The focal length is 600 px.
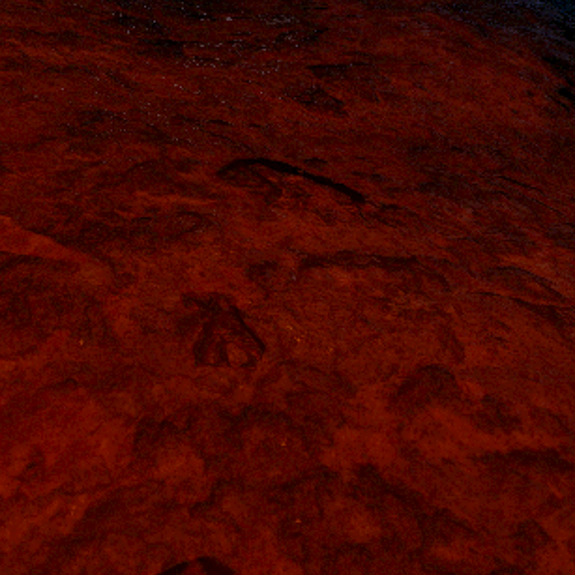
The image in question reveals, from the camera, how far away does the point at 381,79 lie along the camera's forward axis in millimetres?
1818

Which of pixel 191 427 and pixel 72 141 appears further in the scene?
pixel 72 141

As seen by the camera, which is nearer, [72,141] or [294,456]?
[294,456]

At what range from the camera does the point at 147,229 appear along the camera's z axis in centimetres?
97

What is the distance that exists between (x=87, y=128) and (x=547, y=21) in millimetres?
2331

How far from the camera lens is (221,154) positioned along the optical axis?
4.21 feet

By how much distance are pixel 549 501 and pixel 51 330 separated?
2.02ft

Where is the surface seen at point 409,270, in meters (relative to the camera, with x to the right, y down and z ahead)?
(0.19, -0.04, 1.08)

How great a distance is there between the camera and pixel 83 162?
107cm

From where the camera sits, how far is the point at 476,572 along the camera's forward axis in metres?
0.70

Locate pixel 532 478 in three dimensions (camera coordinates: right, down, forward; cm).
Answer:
(27, 21, 81)

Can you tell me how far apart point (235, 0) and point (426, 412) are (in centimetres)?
199

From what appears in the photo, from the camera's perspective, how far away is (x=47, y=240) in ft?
2.87

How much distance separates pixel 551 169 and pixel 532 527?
1.23 metres

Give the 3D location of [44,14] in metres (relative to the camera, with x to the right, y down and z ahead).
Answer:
(-0.71, -0.81, 1.58)

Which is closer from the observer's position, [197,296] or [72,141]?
[197,296]

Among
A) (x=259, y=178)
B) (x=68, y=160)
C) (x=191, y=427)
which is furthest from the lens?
(x=259, y=178)

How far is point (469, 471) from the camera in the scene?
2.56 ft

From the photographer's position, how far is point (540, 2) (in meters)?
2.99

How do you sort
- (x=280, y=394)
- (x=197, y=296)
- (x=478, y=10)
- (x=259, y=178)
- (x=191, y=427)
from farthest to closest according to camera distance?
(x=478, y=10), (x=259, y=178), (x=197, y=296), (x=280, y=394), (x=191, y=427)

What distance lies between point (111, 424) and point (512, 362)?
59 cm

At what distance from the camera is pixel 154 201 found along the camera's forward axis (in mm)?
1030

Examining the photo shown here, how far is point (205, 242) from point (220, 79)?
2.71 ft
